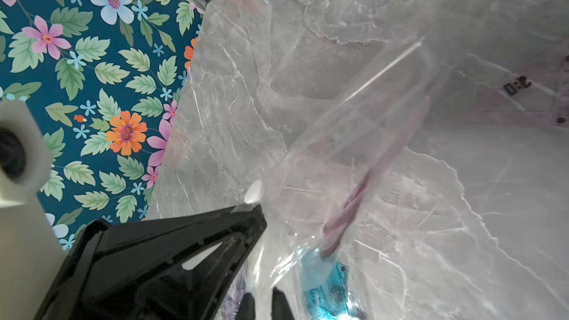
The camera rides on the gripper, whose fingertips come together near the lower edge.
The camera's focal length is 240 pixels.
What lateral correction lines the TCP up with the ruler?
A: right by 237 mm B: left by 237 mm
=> A
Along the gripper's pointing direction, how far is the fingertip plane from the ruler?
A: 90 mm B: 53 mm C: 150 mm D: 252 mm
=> C
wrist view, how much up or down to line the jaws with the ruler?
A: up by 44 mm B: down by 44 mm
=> A
